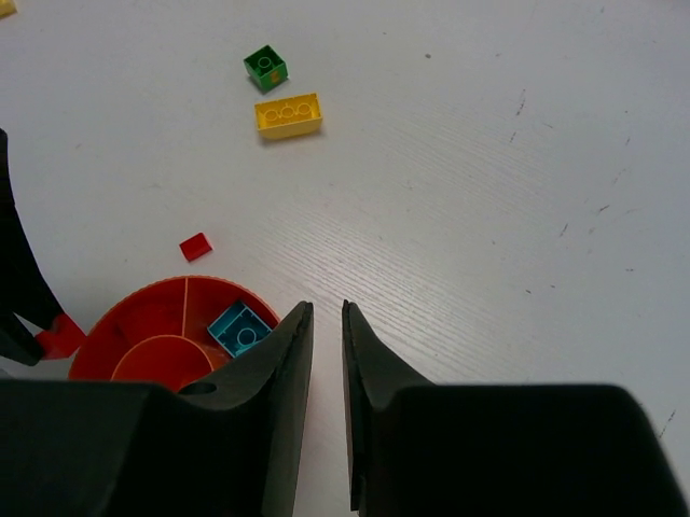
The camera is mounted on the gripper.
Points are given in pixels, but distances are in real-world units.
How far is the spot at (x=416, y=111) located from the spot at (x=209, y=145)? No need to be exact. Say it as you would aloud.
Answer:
Twenty-one centimetres.
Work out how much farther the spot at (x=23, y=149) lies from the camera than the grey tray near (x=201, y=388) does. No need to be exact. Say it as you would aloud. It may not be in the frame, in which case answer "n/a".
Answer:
n/a
